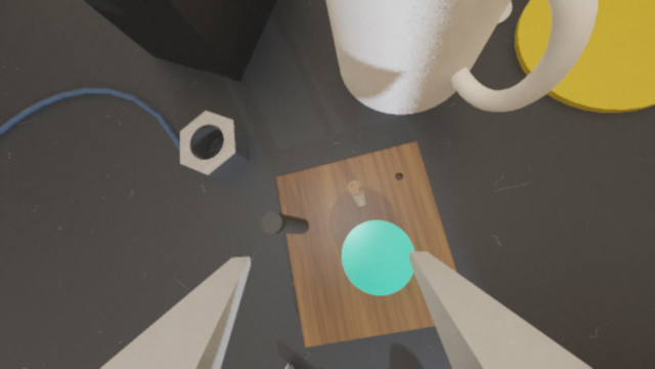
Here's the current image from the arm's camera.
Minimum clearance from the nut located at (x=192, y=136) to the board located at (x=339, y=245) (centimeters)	2.7 centimetres
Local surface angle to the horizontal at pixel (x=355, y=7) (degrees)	90 deg
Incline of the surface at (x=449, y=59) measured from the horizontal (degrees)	90 deg
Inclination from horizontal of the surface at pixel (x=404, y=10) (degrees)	90 deg
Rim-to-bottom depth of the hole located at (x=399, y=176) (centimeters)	0.6 centimetres
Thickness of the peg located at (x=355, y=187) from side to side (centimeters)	0.6 centimetres
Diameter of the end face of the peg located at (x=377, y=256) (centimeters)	3.8 centimetres
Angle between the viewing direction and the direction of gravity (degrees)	15 deg
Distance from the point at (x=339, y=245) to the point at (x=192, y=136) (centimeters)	11.9 centimetres
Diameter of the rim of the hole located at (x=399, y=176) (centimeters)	0.5 centimetres
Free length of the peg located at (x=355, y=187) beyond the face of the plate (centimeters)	5.3 centimetres
